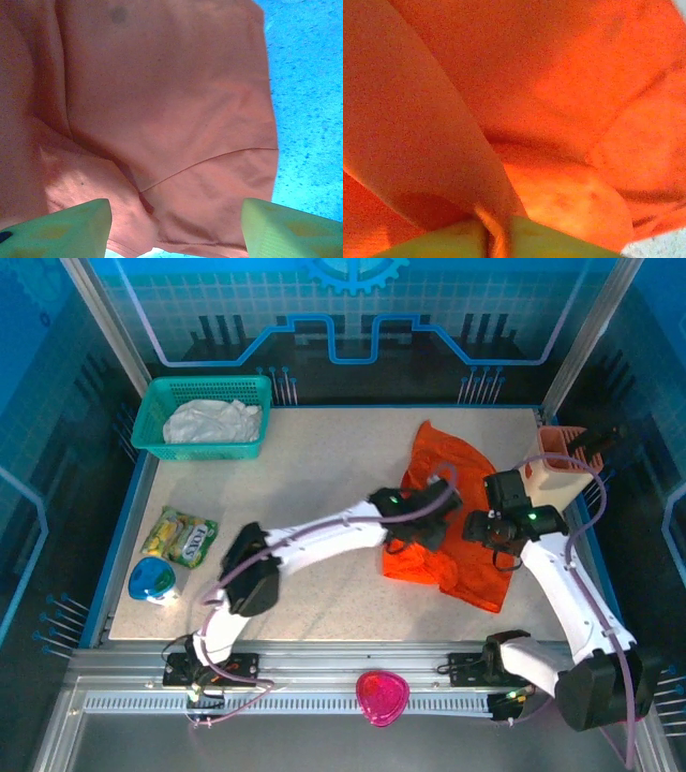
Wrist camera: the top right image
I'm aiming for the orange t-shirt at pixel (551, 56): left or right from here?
right
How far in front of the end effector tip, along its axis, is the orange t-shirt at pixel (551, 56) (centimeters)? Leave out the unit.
17.3
